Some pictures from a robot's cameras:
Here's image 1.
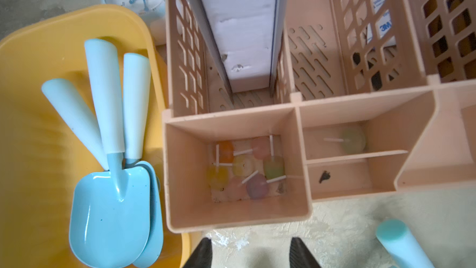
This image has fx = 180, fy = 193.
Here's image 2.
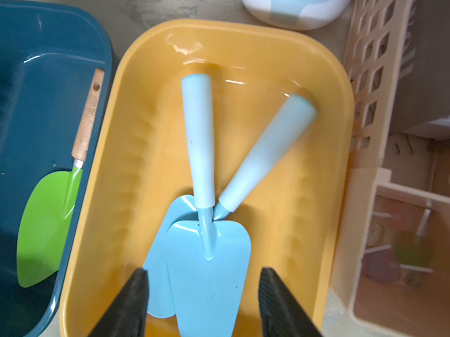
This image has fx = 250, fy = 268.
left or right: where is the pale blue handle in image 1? Left.
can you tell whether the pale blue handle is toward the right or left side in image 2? Right.
